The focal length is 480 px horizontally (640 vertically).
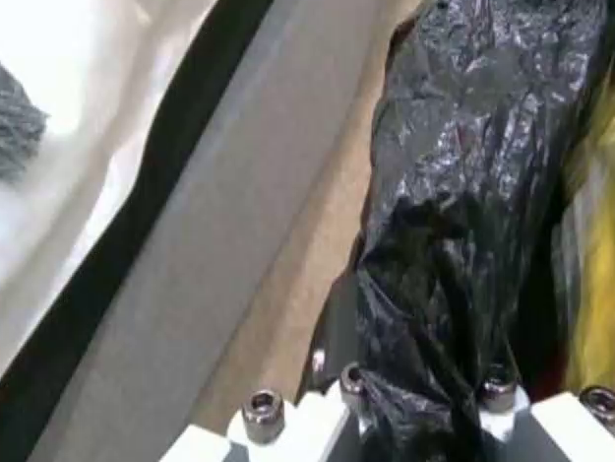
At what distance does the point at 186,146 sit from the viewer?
47.9 cm

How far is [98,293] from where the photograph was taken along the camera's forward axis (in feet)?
1.376

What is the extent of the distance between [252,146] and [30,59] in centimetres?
29.8

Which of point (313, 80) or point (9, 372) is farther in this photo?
point (313, 80)

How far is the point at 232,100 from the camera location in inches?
20.38

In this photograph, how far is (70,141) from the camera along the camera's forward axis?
29.1 cm

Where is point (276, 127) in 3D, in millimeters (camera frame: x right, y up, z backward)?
(-34, 91, -583)

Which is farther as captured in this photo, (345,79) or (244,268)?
(345,79)

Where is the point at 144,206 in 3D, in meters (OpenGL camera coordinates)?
(-0.142, 0.016, -0.444)

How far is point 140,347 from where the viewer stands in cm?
48.0

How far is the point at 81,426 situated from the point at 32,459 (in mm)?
42

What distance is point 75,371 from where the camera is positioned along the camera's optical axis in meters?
0.422

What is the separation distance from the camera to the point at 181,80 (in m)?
0.456

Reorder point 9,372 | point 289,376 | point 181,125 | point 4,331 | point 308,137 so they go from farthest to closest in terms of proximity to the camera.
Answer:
point 308,137 > point 289,376 > point 181,125 > point 9,372 > point 4,331

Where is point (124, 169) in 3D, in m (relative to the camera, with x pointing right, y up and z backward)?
(-0.124, 0.031, -0.347)

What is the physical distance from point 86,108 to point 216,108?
0.220 metres

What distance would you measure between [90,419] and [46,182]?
0.750 ft

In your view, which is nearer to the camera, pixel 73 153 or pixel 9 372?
pixel 73 153

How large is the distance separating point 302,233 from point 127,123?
33.1cm

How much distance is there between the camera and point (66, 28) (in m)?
0.280

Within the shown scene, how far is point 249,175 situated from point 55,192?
280 millimetres

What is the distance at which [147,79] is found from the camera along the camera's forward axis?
0.355 m

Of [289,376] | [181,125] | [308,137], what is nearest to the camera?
[181,125]
